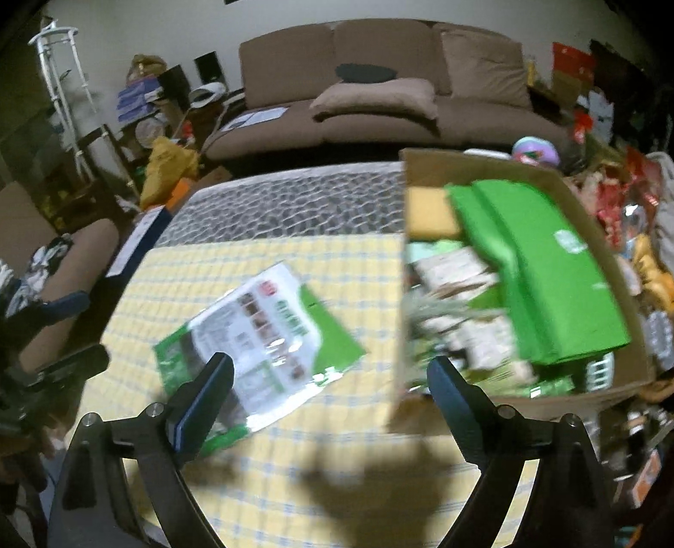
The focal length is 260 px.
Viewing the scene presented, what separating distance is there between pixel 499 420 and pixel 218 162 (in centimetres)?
138.0

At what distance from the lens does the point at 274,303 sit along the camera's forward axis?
375 mm

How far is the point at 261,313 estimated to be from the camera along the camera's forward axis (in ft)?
1.199

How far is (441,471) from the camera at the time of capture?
21.0 cm

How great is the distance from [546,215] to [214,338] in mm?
486

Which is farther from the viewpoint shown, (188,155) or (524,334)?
(188,155)

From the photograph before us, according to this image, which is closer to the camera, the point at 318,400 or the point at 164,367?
the point at 318,400

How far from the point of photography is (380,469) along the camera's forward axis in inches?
8.81

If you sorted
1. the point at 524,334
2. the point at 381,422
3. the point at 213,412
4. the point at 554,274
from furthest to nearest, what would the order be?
the point at 381,422
the point at 554,274
the point at 524,334
the point at 213,412

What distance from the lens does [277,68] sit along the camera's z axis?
121.8cm

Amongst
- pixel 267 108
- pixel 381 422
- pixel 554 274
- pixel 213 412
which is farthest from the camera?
pixel 267 108

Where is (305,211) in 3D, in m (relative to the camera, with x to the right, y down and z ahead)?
(-0.065, -0.129, 0.534)

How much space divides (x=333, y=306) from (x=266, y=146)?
0.956 meters

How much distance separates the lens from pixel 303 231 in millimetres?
495

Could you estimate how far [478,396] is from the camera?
0.076m

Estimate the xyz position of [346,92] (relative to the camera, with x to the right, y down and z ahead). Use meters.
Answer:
(0.041, -0.741, 0.893)

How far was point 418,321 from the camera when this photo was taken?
0.718ft

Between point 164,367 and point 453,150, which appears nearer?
point 164,367

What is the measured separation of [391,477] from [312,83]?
1699 millimetres

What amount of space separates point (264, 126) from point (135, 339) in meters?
1.023

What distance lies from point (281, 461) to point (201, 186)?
117.3cm

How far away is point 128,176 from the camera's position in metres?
1.003

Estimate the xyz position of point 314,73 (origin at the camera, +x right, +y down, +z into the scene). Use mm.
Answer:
(-121, -1172, 1216)
